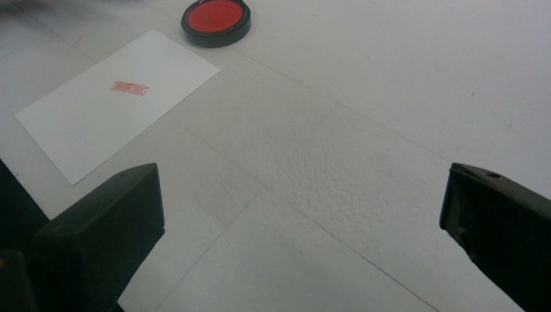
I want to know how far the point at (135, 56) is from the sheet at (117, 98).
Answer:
53 mm.
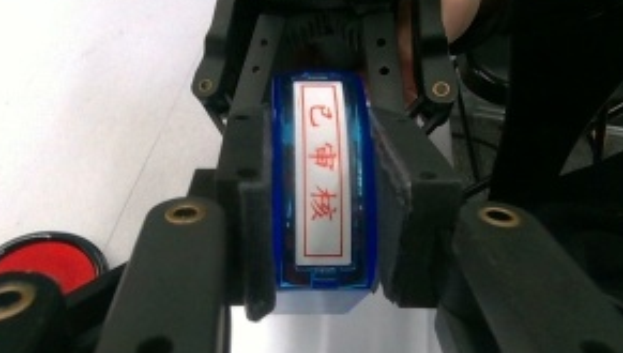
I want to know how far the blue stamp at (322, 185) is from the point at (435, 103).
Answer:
77 mm.
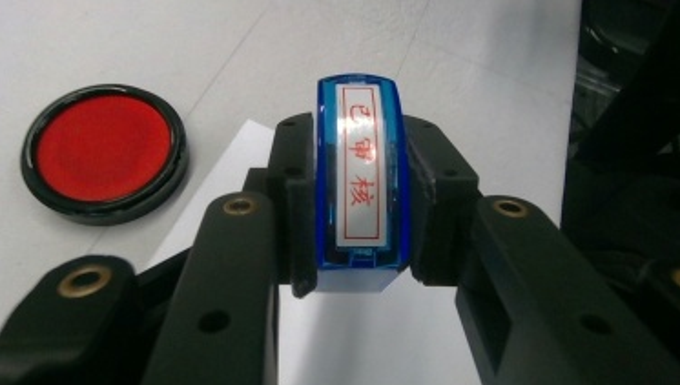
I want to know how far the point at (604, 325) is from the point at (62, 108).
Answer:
212 mm.
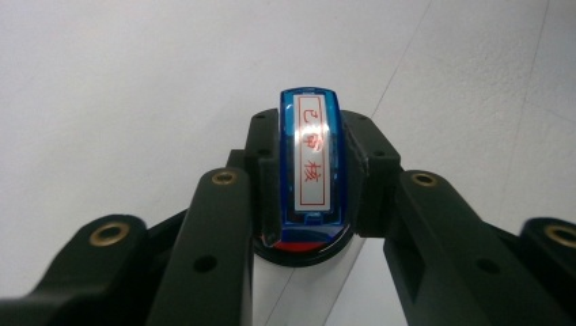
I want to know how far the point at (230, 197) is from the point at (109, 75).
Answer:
167 mm.
